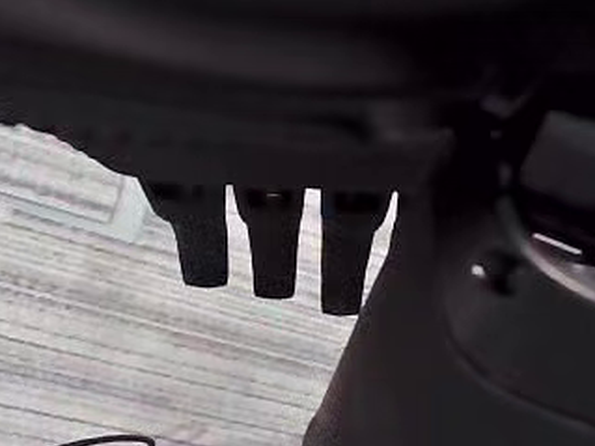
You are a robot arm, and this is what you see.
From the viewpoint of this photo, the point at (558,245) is 6.1 cm away.
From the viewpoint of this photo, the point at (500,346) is 6.3 cm away.
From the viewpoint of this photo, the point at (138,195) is 70.2 cm away.
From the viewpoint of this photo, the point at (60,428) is 58.4 cm away.
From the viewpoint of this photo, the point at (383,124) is 6.1 cm away.
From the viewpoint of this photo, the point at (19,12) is 5.2 cm away.
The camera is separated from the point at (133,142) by 6.8 cm.
